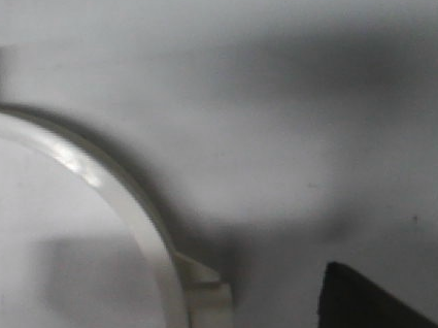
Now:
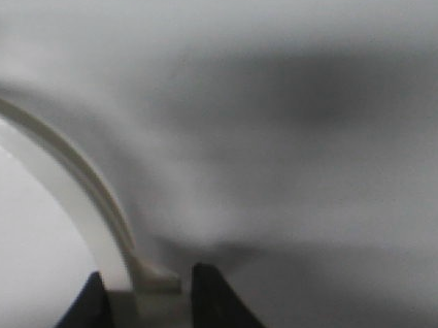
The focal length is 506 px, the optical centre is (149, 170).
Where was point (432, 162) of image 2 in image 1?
out of view
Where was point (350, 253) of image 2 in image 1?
out of view
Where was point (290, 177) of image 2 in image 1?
out of view
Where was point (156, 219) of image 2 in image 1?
out of view
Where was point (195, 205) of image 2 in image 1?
out of view
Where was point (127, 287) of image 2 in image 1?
moved
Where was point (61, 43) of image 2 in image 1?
out of view
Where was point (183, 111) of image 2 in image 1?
out of view
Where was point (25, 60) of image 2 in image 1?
out of view
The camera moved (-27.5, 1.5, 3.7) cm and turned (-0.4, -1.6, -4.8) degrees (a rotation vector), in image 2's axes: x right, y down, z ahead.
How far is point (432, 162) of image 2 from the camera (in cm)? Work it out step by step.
Match in image 1: out of view, so can't triangulate
Depth: about 12.7 cm
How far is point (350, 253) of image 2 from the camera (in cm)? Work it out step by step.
Match in image 1: out of view, so can't triangulate
Depth: about 13.1 cm
